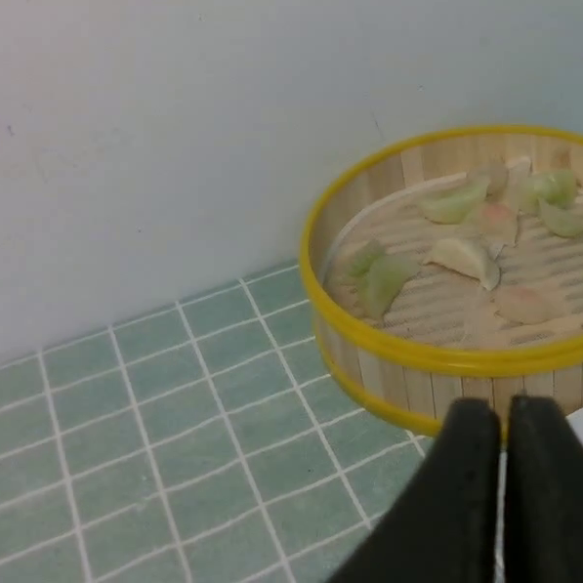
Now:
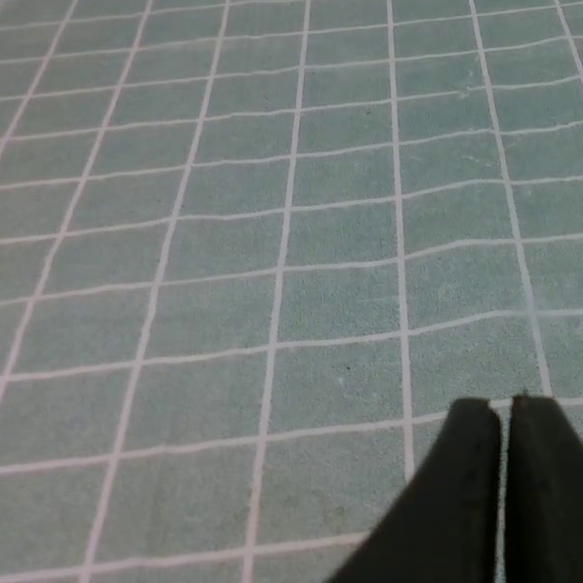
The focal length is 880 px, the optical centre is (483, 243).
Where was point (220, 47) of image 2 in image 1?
out of view
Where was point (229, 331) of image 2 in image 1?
out of view
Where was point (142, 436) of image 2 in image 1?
out of view
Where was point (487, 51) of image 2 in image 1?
[154, 447]
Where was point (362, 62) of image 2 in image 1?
[40, 491]
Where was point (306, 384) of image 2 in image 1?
out of view
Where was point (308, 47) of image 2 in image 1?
out of view
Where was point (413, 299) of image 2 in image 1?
out of view
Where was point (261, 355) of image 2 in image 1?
out of view
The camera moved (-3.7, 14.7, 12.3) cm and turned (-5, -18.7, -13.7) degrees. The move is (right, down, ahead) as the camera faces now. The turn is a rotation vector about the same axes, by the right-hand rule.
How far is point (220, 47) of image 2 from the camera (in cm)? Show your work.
Same point in image 1: out of view, so can't triangulate
Depth ≈ 48.1 cm
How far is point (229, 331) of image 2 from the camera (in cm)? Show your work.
Same point in image 1: out of view, so can't triangulate
Depth ≈ 31.9 cm
